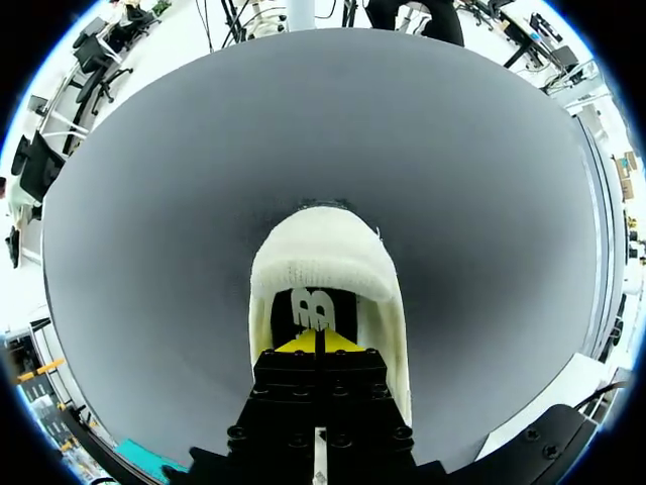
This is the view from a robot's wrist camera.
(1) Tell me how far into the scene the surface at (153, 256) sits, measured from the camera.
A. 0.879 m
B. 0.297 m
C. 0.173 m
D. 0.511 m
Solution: C.
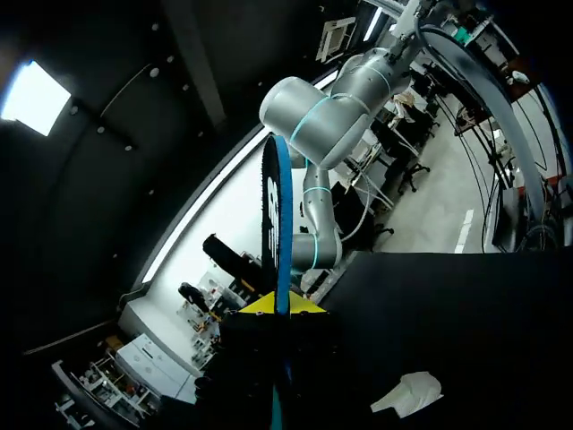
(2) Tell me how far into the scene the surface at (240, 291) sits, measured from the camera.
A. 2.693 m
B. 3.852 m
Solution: A.
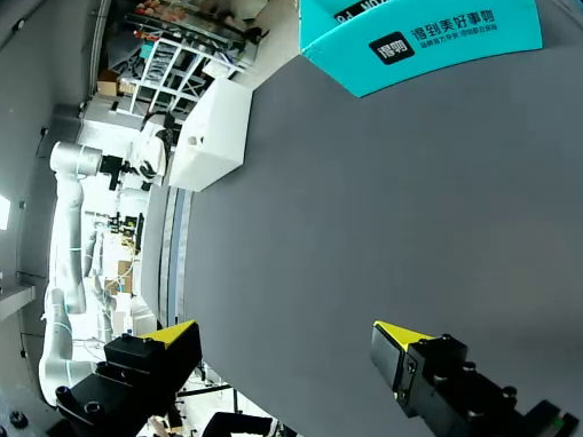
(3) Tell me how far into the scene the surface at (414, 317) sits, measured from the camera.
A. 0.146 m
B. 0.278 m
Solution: B.
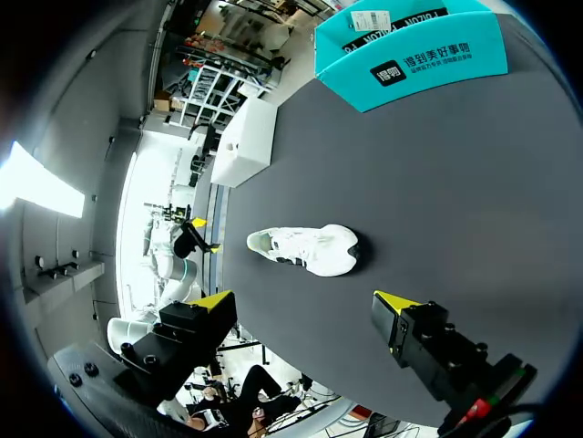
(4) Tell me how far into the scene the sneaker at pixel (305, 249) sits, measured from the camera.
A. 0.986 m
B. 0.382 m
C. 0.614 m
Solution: B.
